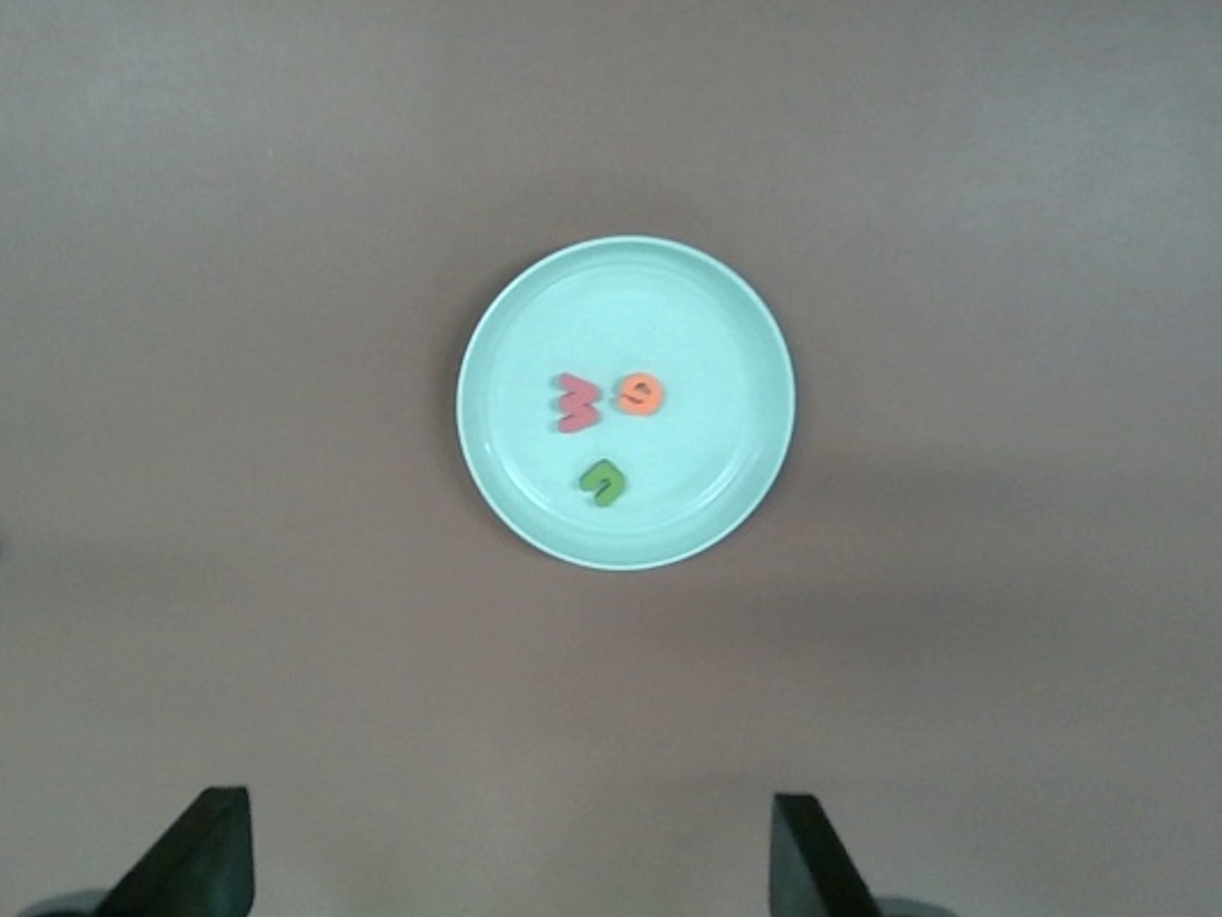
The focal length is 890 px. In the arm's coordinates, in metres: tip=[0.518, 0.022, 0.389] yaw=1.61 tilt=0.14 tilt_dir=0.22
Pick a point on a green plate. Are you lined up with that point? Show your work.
Green plate: pixel (723, 350)
Where the gripper would land: (536, 429)
Gap right in the picture ≈ 0.113 m
Gap up in the picture ≈ 0.047 m
Picture right, in the arm's axes = (cos(yaw), sin(yaw)) = (cos(1.61), sin(1.61)) = (-0.039, 0.999)
Picture up, in the arm's axes = (-sin(yaw), cos(yaw)) = (-0.999, -0.039)
Move = gap right × picture right + gap up × picture up = 0.113 × (-0.039, 0.999) + 0.047 × (-0.999, -0.039) = (-0.051, 0.111) m
New position = tip + move = (0.518, 0.022) + (-0.051, 0.111) = (0.467, 0.133) m
Length of the move = √((-0.051)² + 0.111²) = 0.122 m
Lined up (within 0.02 m)? 0.122 ≥ 0.02, so no
